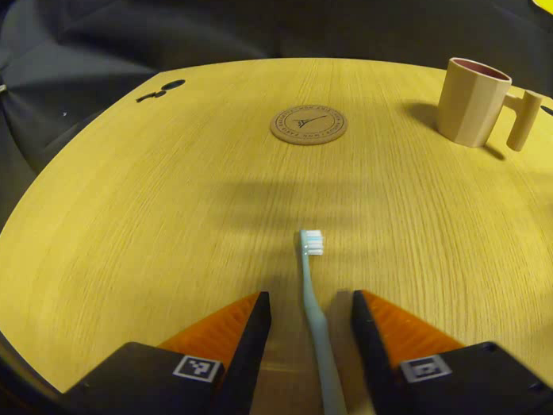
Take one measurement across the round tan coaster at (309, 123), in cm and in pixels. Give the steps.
True size ~ 8.9 cm
Edges: (270, 124), (346, 124)
Size in the image = 346 - 270 = 76 px
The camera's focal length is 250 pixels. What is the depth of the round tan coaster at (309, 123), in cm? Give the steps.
Depth = focal length * true size / size in the image = 250 * 8.9 / 76 = 29.3 cm
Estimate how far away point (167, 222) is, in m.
0.189
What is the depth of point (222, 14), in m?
0.390
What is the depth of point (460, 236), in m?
0.173
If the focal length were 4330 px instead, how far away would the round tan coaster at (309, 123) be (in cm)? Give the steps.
Depth = focal length * true size / size in the image = 4330 * 8.9 / 76 = 507.1 cm
